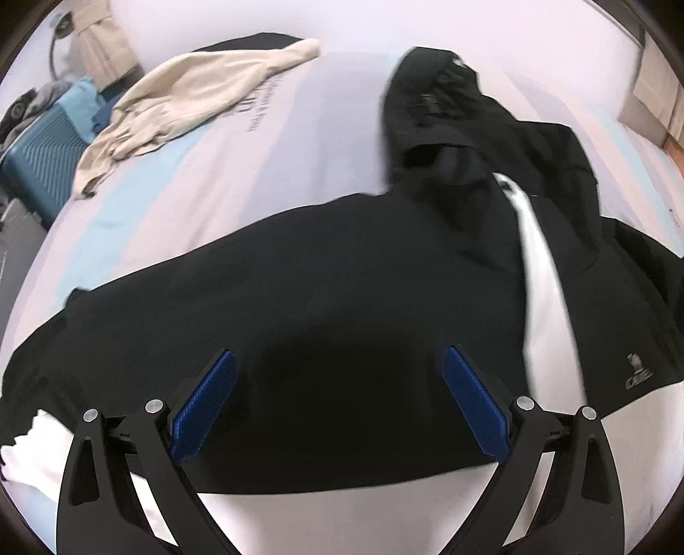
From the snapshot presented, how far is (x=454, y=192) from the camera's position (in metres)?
0.155

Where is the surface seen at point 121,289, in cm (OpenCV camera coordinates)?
(-16.9, 0.5, 15.4)

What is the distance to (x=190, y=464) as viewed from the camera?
104 millimetres

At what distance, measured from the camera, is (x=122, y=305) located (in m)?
0.147

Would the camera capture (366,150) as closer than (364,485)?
No

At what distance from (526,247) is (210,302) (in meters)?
0.219

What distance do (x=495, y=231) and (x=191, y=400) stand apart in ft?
0.618

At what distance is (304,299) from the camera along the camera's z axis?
15.1cm

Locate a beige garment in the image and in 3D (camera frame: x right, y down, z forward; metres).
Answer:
(184,98), at (-0.309, -0.369, 0.364)

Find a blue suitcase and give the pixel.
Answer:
(47,144)

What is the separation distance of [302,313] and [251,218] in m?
0.120

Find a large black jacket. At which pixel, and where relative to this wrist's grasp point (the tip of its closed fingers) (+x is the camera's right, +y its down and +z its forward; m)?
[342,265], offset (0.002, -0.045, 0.027)

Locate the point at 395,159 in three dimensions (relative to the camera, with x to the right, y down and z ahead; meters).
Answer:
(0.044, -0.095, 0.185)

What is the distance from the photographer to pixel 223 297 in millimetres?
157

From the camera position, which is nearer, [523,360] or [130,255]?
[523,360]

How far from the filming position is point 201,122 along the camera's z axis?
345mm

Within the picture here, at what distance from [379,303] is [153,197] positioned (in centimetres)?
30.6

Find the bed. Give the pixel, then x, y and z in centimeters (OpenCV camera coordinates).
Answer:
(256,149), at (-10.2, -16.5, 28.6)

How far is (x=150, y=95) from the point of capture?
0.359 m

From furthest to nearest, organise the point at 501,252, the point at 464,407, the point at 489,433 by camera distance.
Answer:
the point at 501,252 → the point at 464,407 → the point at 489,433

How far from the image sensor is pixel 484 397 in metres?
0.073
